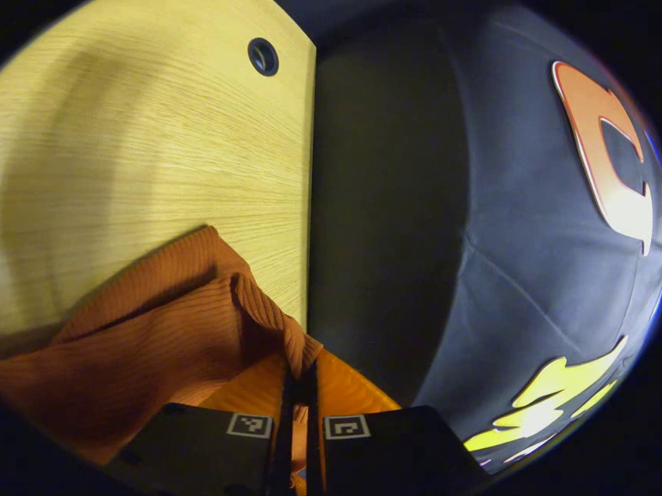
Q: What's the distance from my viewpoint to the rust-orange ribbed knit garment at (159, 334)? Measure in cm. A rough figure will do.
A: 9
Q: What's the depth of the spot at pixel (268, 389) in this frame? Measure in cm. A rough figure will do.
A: 8
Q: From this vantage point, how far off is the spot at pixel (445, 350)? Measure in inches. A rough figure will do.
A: 10
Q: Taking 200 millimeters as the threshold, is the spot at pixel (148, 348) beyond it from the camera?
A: No.
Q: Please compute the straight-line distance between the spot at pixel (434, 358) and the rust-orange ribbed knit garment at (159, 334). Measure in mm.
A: 282
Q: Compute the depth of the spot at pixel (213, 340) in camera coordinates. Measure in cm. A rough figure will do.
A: 12
